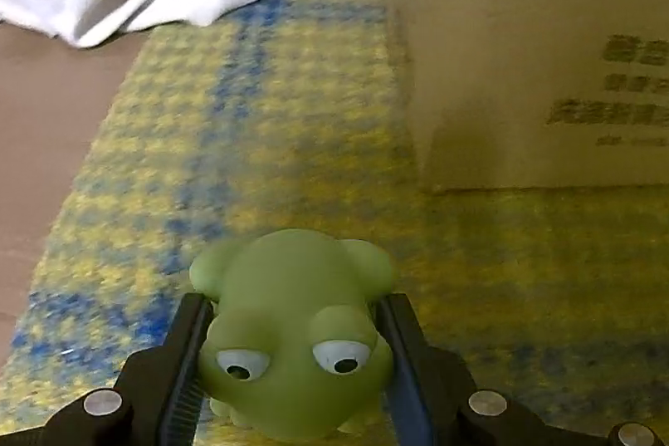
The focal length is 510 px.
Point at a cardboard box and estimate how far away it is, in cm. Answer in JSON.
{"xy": [578, 25], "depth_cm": 16.3}
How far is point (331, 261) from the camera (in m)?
0.113
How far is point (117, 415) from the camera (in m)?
0.070
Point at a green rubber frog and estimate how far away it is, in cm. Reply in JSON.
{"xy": [292, 362], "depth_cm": 8.7}
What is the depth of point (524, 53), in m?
0.175
